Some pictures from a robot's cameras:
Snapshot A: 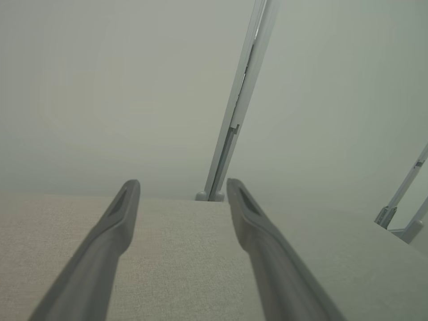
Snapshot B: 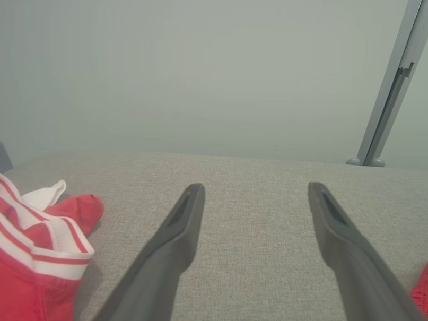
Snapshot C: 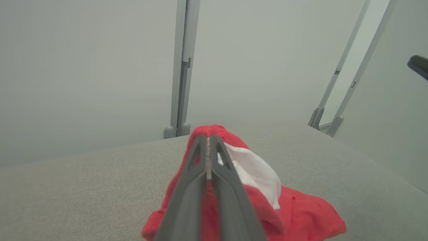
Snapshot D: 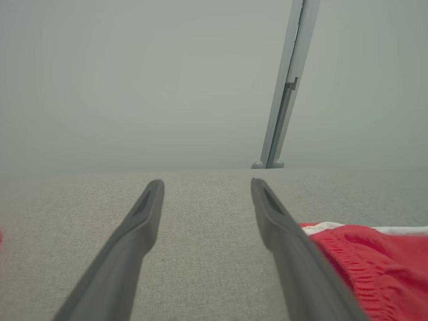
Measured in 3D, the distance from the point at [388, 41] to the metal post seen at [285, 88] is 32.1 cm.
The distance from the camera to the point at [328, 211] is 29.5 cm.
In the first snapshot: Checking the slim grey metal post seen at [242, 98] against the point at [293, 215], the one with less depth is the point at [293, 215].
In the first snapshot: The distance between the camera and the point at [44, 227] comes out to 29.4 cm.
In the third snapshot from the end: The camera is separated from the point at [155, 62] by 61.2 cm.
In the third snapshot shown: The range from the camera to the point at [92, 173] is 31.1 cm.
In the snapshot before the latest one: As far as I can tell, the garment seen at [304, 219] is 22.0 cm from the camera.
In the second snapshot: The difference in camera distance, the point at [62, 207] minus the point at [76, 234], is 4.1 cm.
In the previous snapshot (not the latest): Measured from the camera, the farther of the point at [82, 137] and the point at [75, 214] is the point at [82, 137].
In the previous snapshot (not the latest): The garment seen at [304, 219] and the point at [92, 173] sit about 32.8 cm from each other.
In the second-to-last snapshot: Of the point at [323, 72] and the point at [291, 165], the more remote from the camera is the point at [323, 72].
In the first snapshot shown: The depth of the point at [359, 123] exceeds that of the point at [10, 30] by 48.3 cm.
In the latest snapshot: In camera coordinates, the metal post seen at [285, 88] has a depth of 65.2 cm.
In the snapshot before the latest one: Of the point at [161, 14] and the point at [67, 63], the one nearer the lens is the point at [67, 63].
